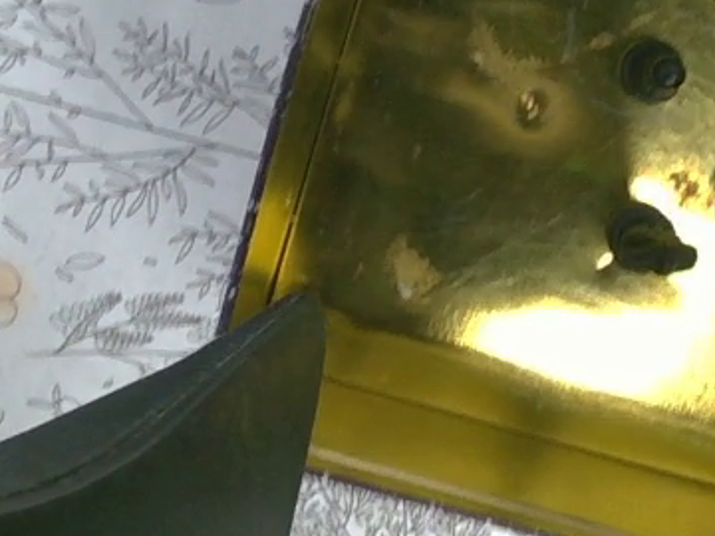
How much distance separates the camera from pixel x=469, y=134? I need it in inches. 8.1
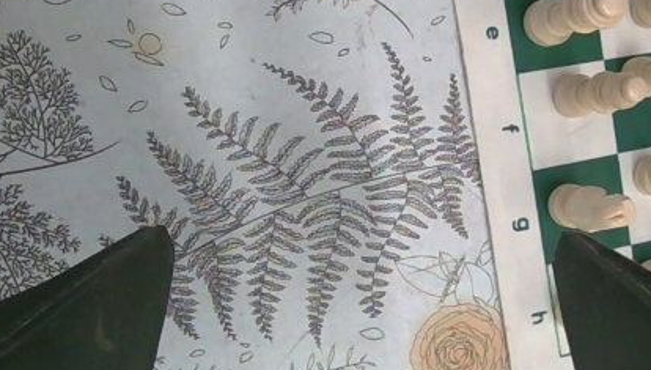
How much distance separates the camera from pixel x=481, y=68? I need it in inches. 9.7
